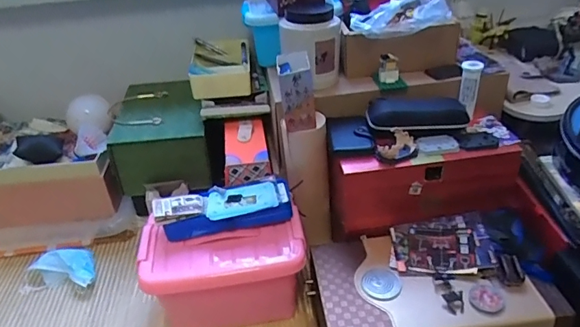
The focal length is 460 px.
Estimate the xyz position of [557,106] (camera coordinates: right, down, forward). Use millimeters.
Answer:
(477, -102, 811)

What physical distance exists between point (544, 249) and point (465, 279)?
13.7 cm

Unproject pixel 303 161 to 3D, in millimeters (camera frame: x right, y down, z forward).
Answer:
(23, -4, 775)

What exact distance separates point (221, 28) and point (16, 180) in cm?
55.0

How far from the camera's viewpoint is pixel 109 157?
0.89 m

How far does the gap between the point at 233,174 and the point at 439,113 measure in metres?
0.37

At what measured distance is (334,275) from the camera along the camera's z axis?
708 mm

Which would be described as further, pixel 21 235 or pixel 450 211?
pixel 21 235

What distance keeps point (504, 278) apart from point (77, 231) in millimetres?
827

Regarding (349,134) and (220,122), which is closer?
(349,134)

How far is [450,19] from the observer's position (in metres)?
0.81

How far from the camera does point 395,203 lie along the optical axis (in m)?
0.76

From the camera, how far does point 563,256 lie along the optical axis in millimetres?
666

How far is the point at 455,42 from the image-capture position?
84.7 cm

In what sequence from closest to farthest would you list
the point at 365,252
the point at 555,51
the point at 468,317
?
the point at 468,317, the point at 365,252, the point at 555,51

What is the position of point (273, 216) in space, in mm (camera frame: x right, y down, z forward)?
(-27, 86, 737)

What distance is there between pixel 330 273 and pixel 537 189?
1.200 ft

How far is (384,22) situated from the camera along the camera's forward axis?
81.6 centimetres

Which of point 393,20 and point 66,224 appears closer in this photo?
point 393,20

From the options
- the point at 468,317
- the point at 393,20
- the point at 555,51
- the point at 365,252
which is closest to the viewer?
the point at 468,317

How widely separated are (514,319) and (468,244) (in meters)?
0.12

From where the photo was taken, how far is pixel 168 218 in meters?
0.73

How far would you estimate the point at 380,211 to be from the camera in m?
0.77
